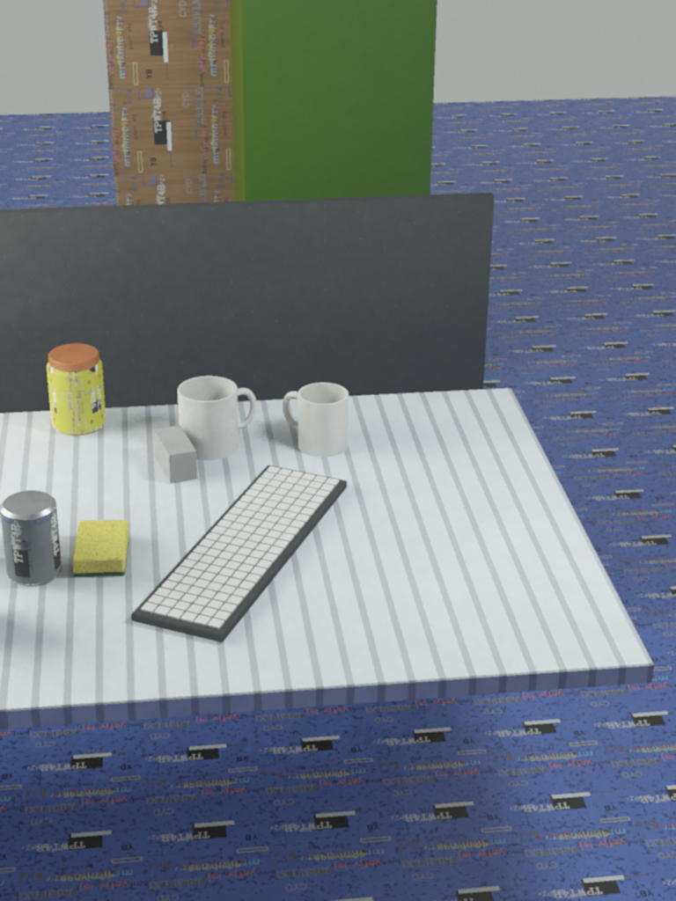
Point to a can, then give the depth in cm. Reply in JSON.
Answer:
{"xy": [31, 538], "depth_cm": 207.7}

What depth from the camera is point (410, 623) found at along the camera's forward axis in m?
2.045

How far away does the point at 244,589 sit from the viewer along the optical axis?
208.6 centimetres

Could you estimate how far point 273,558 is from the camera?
2151 mm

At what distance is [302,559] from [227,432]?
32.3 cm

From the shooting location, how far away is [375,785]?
2.850 m

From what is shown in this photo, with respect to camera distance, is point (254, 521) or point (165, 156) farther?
point (165, 156)

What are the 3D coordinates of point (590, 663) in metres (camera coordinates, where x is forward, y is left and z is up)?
(1.970, -0.314, -0.266)

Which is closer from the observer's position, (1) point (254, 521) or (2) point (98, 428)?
(1) point (254, 521)

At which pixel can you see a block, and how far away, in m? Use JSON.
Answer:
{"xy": [175, 454], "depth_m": 2.345}

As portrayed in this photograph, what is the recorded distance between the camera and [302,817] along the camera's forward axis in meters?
2.772

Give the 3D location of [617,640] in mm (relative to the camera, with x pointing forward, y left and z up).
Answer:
(2014, -356, -243)

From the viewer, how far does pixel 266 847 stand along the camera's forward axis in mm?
2704

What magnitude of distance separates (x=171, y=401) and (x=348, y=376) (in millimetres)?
325

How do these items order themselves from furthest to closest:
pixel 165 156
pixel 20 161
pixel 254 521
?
pixel 20 161
pixel 165 156
pixel 254 521

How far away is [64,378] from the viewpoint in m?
2.446

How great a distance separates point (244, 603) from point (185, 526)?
0.237m

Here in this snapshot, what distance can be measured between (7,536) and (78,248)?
775 millimetres

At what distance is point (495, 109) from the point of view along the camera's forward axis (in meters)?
6.702
